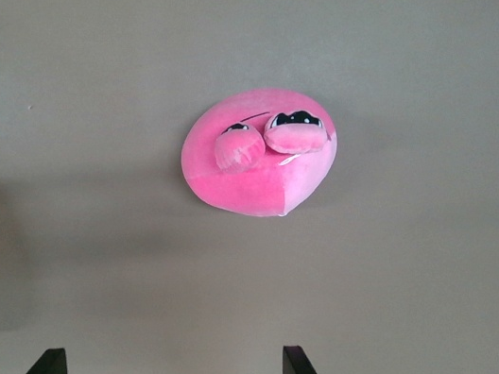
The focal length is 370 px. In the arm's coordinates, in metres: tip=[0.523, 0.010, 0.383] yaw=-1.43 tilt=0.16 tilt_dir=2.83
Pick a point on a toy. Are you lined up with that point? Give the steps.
Toy: pixel (259, 151)
Where the gripper would land: (207, 194)
Gap right in the picture ≈ 0.055 m
Gap up in the picture ≈ 0.074 m
Picture right, in the arm's axes = (cos(yaw), sin(yaw)) = (cos(-1.43), sin(-1.43)) = (0.140, -0.990)
Picture up, in the arm's axes = (-sin(yaw), cos(yaw)) = (0.990, 0.140)
Move = gap right × picture right + gap up × picture up = 0.055 × (0.140, -0.990) + 0.074 × (0.990, 0.140) = (0.081, -0.044) m
New position = tip + move = (0.523, 0.010) + (0.081, -0.044) = (0.604, -0.034) m
Length of the move = √(0.081² + (-0.044)²) = 0.092 m
Lined up (within 0.02 m)? 0.092 ≥ 0.02, so no
